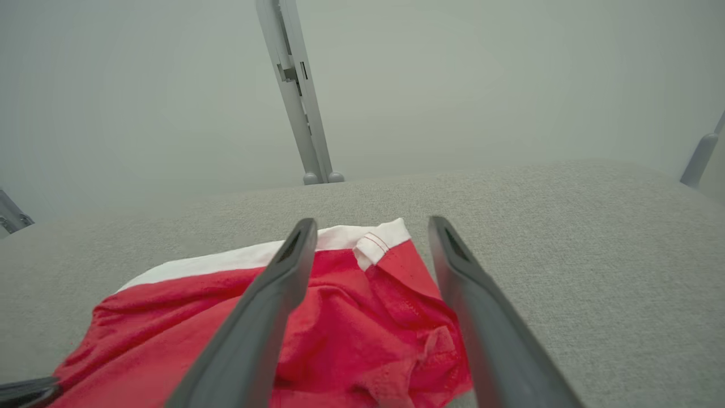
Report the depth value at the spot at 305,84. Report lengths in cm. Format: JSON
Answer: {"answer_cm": 60.9}
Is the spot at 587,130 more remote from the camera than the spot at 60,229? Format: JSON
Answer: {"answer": true}
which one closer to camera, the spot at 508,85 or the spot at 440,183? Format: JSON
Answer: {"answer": "spot at 440,183"}
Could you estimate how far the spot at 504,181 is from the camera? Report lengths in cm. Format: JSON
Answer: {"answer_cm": 35.0}
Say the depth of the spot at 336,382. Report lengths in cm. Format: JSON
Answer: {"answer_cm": 15.2}
